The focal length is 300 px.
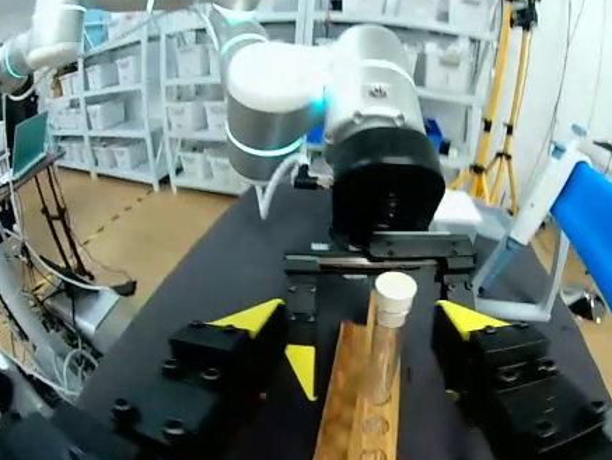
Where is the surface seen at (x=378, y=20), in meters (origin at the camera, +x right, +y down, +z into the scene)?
(0.365, -1.181, 1.331)

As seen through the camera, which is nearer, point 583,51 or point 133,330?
point 133,330

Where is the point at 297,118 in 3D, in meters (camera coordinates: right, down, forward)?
(-0.011, -0.115, 0.293)

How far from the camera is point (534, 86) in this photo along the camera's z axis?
160.1cm

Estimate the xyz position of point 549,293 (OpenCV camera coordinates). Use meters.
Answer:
(0.351, 0.108, 0.321)

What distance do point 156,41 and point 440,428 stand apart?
9.947ft

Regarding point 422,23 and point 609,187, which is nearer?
point 609,187

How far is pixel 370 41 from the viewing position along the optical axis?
27.6 cm

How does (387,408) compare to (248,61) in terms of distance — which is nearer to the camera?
(387,408)

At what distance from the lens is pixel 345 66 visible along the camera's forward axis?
263 mm

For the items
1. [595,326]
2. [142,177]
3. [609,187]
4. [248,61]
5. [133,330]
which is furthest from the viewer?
[142,177]

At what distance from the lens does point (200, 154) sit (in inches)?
87.51

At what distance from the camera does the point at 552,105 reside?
161.4 centimetres

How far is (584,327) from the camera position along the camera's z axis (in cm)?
105.0

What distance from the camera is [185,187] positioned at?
2.561 meters

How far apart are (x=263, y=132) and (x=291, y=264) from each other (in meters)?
0.161

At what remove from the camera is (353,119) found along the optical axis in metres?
0.223

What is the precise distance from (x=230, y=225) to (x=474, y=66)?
2024 mm

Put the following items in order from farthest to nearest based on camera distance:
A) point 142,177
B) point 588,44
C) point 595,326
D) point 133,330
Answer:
point 142,177 → point 588,44 → point 595,326 → point 133,330

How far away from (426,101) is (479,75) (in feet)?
1.643

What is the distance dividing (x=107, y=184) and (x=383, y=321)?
3381 millimetres

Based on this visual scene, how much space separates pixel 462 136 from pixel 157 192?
8.823ft

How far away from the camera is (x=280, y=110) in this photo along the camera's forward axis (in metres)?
0.273
